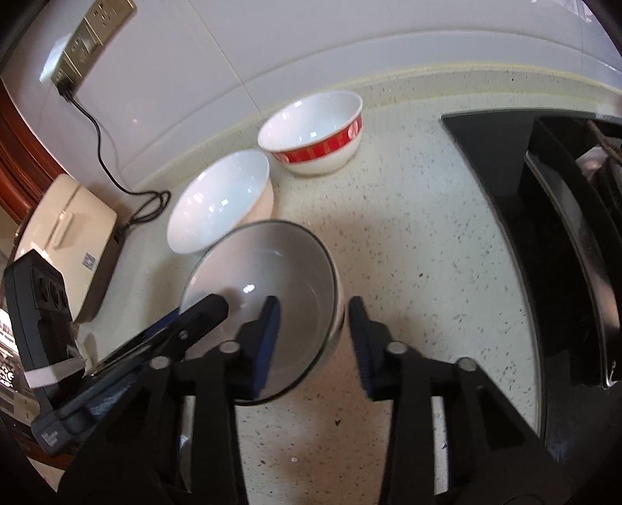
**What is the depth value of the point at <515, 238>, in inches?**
6.1 in

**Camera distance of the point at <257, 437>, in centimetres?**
15.4 cm

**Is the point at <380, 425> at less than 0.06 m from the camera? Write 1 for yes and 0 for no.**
0

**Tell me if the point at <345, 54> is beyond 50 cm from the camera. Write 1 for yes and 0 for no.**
0

